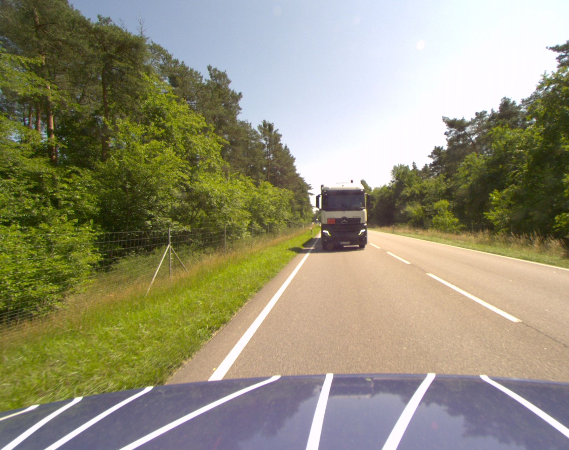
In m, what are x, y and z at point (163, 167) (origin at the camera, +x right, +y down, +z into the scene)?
(-5.46, -2.66, 15.09)

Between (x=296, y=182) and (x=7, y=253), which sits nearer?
(x=7, y=253)

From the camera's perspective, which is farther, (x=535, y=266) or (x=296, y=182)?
(x=296, y=182)

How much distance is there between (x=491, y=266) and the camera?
8908 millimetres

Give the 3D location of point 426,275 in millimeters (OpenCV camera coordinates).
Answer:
(4149, 1455, 8214)

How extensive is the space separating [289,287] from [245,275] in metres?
2.30

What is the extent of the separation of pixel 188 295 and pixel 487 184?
90.5 feet

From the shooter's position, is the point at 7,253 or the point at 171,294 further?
the point at 7,253

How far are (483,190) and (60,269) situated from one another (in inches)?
1159

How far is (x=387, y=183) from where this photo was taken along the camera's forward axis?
72.7 m

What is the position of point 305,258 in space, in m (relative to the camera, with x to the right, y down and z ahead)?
(1.03, 1.52, 13.56)

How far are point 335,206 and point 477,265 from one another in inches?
364

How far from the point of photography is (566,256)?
9944 mm

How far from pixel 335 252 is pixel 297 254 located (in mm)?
1955

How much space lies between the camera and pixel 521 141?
26442 millimetres

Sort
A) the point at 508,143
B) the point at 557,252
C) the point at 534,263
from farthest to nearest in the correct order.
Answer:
the point at 508,143, the point at 557,252, the point at 534,263

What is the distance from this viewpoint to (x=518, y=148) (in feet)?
84.6

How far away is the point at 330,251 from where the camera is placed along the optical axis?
16.4m

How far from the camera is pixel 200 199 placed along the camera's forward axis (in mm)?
19340

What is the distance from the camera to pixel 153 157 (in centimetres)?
1532

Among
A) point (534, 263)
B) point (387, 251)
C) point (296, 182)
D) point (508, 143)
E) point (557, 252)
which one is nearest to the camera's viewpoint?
point (534, 263)

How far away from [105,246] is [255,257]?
27.1ft

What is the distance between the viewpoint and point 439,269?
899 cm
